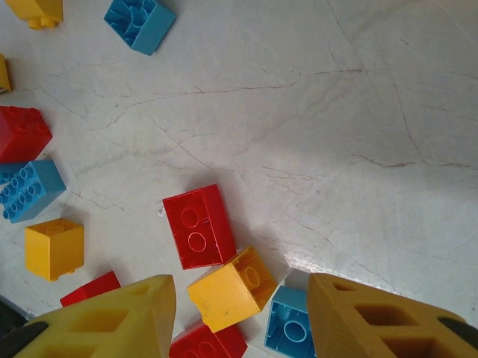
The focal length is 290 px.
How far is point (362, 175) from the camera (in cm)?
16.0
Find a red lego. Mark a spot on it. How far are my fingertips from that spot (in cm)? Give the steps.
Where the fingertips would meet: pixel (240, 290), depth ≈ 9.3 cm
Red lego: pixel (196, 214), depth ≈ 18.2 cm
Ahead = object depth - fingertip depth = 18.2 - 9.3 = 8.9 cm
Right of the fingertips ≈ -2.5 cm
Down from the fingertips ≈ -1.4 cm
Straight-line distance = sqrt(ahead^2 + right^2 + down^2) = sqrt(8.9^2 + (-2.5)^2 + (-1.4)^2) = 9.3 cm
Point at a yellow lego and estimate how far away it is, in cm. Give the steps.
Pixel: (233, 294)
Edge pixels: (201, 313), (267, 270)
Size in the image = sqrt((267 - 201)^2 + (313 - 270)^2) = 79 px
Actual size ≈ 4.8 cm
Distance = focal length * actual size / size in the image = 290 * 4.8 / 79 = 17.6 cm
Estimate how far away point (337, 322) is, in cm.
6.7
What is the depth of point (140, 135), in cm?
21.9
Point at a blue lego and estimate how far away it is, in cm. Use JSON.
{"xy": [142, 22], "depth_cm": 19.4}
